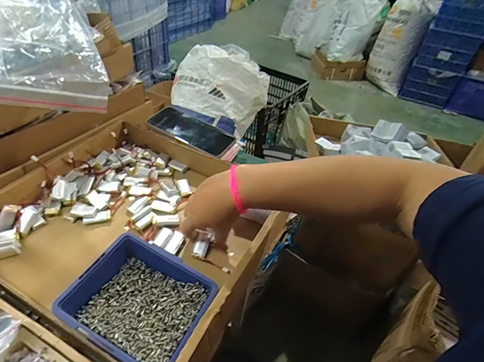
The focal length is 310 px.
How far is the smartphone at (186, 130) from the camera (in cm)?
59.8
